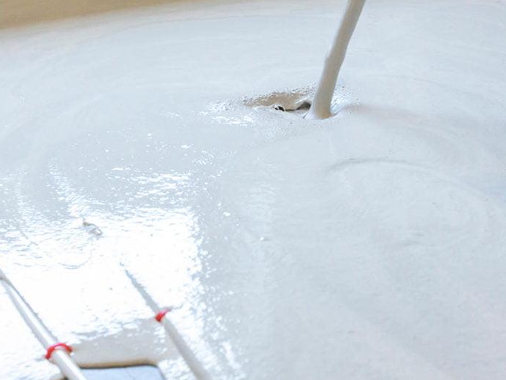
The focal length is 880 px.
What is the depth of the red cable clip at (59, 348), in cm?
80.2
